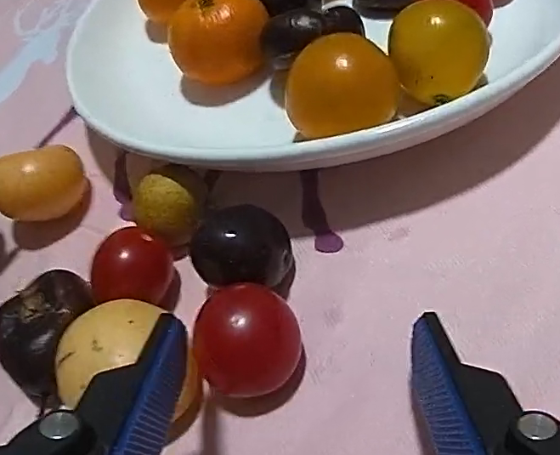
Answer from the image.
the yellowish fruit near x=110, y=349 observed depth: 13.4 cm
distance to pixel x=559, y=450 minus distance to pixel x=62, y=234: -14.2 cm
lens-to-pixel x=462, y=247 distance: 15.7 cm
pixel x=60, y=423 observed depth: 7.8 cm
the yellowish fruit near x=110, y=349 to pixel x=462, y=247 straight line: 10.8 cm
